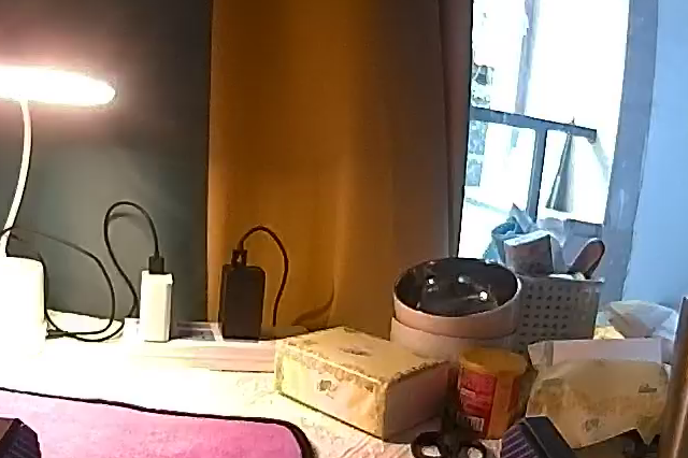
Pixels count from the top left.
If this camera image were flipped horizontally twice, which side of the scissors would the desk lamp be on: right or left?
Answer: left
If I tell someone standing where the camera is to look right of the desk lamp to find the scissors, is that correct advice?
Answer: yes
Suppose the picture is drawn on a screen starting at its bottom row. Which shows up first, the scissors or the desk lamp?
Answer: the scissors
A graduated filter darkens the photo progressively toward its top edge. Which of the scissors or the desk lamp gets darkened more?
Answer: the desk lamp
